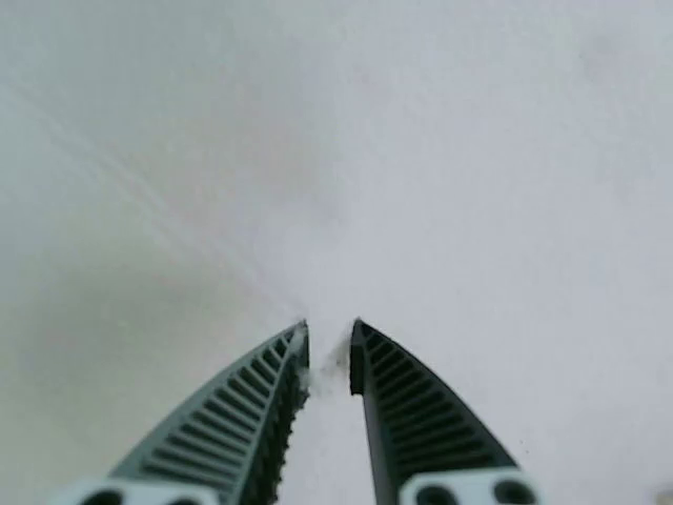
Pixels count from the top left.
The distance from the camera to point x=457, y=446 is 0.087m.
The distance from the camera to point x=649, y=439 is 0.187m.
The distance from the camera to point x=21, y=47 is 0.163m.
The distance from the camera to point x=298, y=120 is 0.167m.
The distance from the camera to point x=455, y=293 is 0.177m.
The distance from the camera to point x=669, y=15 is 0.160m.
